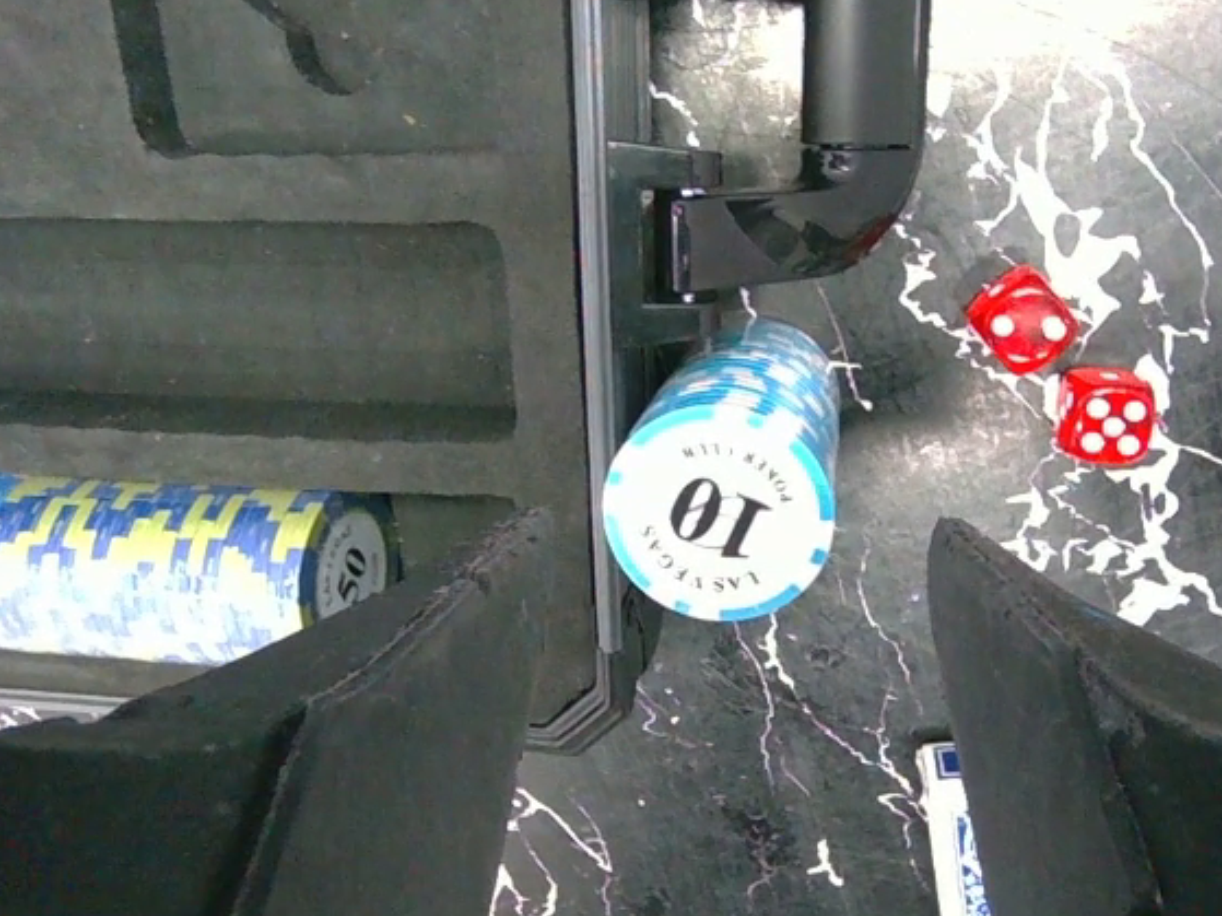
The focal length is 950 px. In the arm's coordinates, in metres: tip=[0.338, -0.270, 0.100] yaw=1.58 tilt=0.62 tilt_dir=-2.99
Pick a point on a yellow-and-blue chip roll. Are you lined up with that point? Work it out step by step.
Yellow-and-blue chip roll: at (103, 558)
Going straight down, the gripper lands at: (742, 512)
Error right in the picture: about -0.123 m
Error up in the picture: about -0.016 m
Picture right, in the arm's axes = (cos(yaw), sin(yaw)) = (cos(1.58), sin(1.58)) = (-0.009, 1.000)
Picture up, in the arm's axes = (-sin(yaw), cos(yaw)) = (-1.000, -0.009)
Move = error right * picture right + error up * picture up = -0.123 * (-0.009, 1.000) + (-0.016) * (-1.000, -0.009) = (0.017, -0.123) m
Target = tip + move = (0.338, -0.270) + (0.017, -0.123) = (0.355, -0.393) m
Length of the move = sqrt(0.017^2 + (-0.123)^2) = 0.124 m
Lined up (within 0.02 m)? 0.124 >= 0.02, so no
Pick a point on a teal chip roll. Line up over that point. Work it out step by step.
Teal chip roll: at (722, 514)
Going straight down, the gripper lands at: (742, 512)
Error right in the picture: about -0.003 m
Error up in the picture: about -0.001 m
Picture right, in the arm's axes = (cos(yaw), sin(yaw)) = (cos(1.58), sin(1.58)) = (-0.009, 1.000)
Picture up, in the arm's axes = (-sin(yaw), cos(yaw)) = (-1.000, -0.009)
Move = error right * picture right + error up * picture up = -0.003 * (-0.009, 1.000) + (-0.001) * (-1.000, -0.009) = (0.001, -0.003) m
Target = tip + move = (0.338, -0.270) + (0.001, -0.003) = (0.339, -0.273) m
Length of the move = sqrt(0.001^2 + (-0.003)^2) = 0.003 m
Lined up already (within 0.02 m)? 0.003 < 0.02, so yes
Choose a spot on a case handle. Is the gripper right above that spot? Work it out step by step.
Case handle: at (864, 44)
Going straight down, the gripper lands at: (742, 512)
Error right in the picture: about 0.019 m
Error up in the picture: about 0.079 m
Picture right, in the arm's axes = (cos(yaw), sin(yaw)) = (cos(1.58), sin(1.58)) = (-0.009, 1.000)
Picture up, in the arm's axes = (-sin(yaw), cos(yaw)) = (-1.000, -0.009)
Move = error right * picture right + error up * picture up = 0.019 * (-0.009, 1.000) + 0.079 * (-1.000, -0.009) = (-0.079, 0.018) m
Target = tip + move = (0.338, -0.270) + (-0.079, 0.018) = (0.259, -0.252) m
Length of the move = sqrt((-0.079)^2 + 0.018^2) = 0.081 m
Lined up (within 0.02 m)? 0.081 >= 0.02, so no
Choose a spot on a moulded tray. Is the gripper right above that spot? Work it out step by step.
Moulded tray: at (278, 154)
Going straight down, the gripper lands at: (742, 512)
Error right in the picture: about -0.083 m
Error up in the picture: about 0.059 m
Picture right, in the arm's axes = (cos(yaw), sin(yaw)) = (cos(1.58), sin(1.58)) = (-0.009, 1.000)
Picture up, in the arm's axes = (-sin(yaw), cos(yaw)) = (-1.000, -0.009)
Move = error right * picture right + error up * picture up = -0.083 * (-0.009, 1.000) + 0.059 * (-1.000, -0.009) = (-0.058, -0.084) m
Target = tip + move = (0.338, -0.270) + (-0.058, -0.084) = (0.280, -0.354) m
Length of the move = sqrt((-0.058)^2 + (-0.084)^2) = 0.102 m
Lined up (within 0.02 m)? 0.102 >= 0.02, so no
